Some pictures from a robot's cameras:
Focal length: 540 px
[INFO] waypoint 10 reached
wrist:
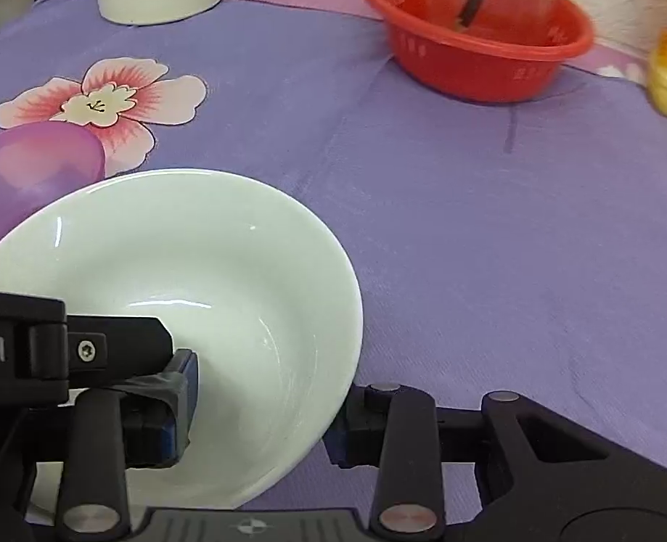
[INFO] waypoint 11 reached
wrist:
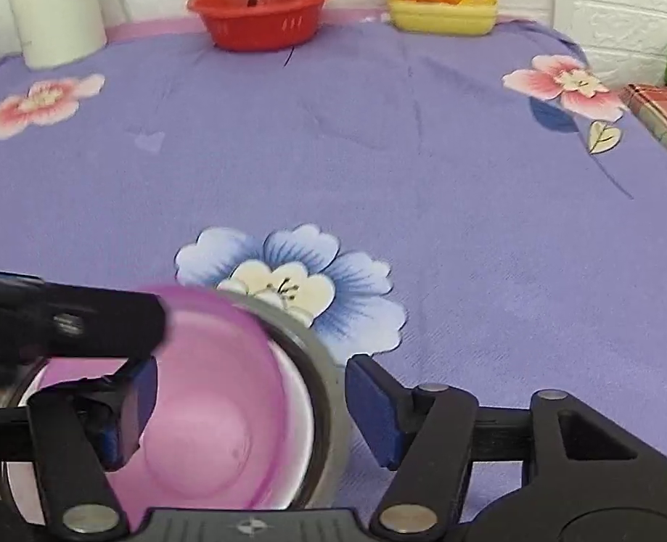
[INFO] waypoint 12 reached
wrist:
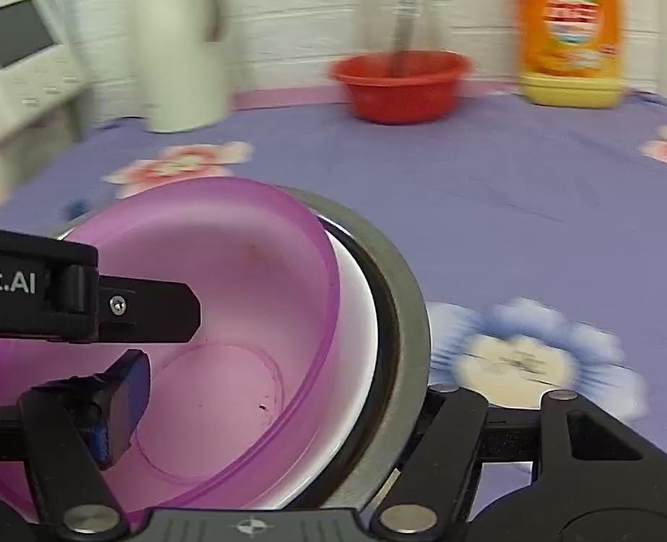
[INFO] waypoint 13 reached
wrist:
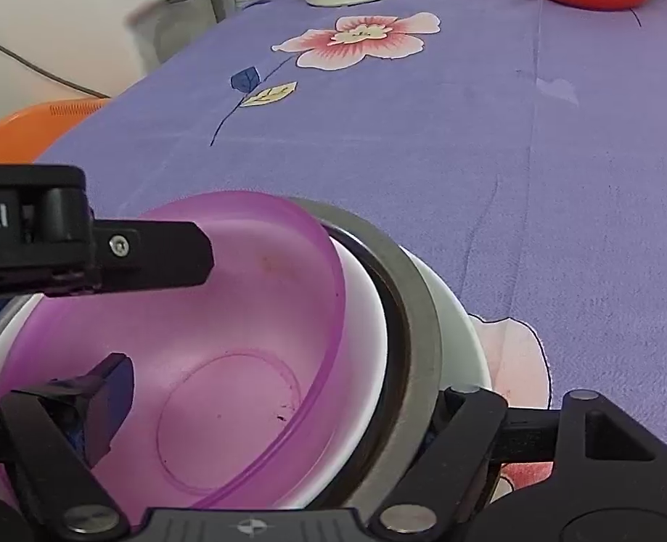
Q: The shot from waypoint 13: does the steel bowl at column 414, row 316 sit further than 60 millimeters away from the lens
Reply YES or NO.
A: YES
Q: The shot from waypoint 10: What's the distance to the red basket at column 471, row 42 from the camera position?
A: 307 millimeters
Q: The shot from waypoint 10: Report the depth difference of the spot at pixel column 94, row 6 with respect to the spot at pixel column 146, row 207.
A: 332 millimeters
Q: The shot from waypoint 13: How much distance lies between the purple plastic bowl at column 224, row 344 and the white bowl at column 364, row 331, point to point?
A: 48 millimeters
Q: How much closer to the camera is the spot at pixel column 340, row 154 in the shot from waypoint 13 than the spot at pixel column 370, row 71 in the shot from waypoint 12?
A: 311 millimeters
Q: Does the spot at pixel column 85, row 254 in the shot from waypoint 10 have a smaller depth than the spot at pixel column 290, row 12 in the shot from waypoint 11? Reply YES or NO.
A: YES
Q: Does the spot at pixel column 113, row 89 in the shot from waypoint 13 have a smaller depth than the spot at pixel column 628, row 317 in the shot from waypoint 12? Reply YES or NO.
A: NO
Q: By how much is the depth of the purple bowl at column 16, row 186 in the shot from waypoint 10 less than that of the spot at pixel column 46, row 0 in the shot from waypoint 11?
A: 316 millimeters
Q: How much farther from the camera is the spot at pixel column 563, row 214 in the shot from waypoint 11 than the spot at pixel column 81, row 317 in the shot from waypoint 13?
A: 208 millimeters
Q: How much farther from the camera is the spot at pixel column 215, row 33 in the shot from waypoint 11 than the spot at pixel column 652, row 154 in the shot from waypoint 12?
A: 103 millimeters
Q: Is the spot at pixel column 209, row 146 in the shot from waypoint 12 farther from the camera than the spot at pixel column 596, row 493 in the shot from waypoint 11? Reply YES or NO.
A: YES
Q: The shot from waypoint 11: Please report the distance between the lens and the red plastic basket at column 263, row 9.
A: 540 millimeters
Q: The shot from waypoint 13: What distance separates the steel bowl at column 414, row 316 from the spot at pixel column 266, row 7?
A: 644 millimeters
